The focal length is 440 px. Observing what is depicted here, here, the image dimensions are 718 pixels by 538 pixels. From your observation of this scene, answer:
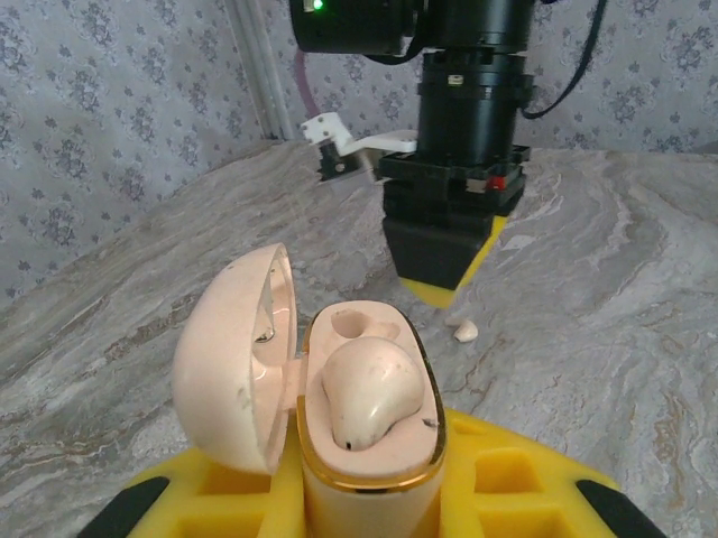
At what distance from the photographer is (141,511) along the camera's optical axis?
0.181ft

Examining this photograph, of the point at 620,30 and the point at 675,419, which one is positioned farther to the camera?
the point at 620,30

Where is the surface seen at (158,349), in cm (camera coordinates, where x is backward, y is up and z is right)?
(-38.6, -7.0, -18.1)

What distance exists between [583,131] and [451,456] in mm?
679

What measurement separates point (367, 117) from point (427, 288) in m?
0.580

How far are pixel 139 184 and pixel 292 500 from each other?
67.6 centimetres

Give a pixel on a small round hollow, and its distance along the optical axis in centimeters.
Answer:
(353, 325), 8.7 centimeters

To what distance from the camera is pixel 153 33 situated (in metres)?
0.620

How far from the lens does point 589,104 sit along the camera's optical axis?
0.606m

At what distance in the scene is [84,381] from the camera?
1.203ft

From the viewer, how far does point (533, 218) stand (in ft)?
1.510

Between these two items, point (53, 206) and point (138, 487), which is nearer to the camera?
point (138, 487)

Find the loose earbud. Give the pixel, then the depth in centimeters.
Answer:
(462, 328), 33.4 centimeters

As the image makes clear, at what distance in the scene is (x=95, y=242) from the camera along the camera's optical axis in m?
0.590

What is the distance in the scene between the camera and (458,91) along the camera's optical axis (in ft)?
0.752

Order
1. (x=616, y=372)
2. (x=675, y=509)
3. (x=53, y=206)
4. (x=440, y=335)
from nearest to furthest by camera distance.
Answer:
(x=675, y=509) < (x=616, y=372) < (x=440, y=335) < (x=53, y=206)

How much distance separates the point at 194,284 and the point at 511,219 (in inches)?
13.36

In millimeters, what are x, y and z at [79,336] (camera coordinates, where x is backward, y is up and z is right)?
(-418, -64, -273)

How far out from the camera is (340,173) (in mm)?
292

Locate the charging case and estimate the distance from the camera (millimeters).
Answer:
[320, 432], 61 millimeters
